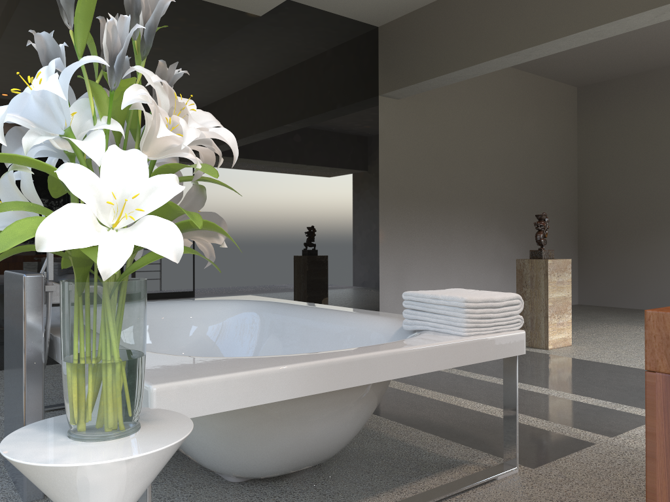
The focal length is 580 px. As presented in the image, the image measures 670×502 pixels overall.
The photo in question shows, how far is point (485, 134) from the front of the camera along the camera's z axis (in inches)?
268

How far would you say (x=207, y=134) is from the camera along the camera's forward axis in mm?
1003

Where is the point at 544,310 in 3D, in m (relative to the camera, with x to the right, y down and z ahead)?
(1.62, 0.51, 4.49)

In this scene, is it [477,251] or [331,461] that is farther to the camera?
[477,251]

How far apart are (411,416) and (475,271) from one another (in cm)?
418

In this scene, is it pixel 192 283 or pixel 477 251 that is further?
pixel 477 251

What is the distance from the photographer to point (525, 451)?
2.25 meters

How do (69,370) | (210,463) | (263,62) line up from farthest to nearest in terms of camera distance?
(263,62) > (210,463) > (69,370)

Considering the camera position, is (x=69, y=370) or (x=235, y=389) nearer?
(x=69, y=370)

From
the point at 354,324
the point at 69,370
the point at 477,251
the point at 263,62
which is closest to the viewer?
the point at 69,370

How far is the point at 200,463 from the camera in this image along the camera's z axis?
6.41 feet

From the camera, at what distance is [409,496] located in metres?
1.85

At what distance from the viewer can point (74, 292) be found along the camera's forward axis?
94 centimetres

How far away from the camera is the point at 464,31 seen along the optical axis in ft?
16.2

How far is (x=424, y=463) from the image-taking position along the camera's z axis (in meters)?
2.13

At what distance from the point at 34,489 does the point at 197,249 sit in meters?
2.89

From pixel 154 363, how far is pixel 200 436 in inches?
17.0

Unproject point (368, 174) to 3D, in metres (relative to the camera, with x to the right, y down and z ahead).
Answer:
(0.33, -0.69, 5.71)

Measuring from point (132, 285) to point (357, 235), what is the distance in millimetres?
4682

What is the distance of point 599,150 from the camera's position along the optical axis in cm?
777

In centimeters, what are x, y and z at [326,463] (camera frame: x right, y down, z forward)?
(-3, 80, 213)

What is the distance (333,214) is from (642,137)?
4.46 metres

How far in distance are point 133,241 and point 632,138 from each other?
7872 millimetres
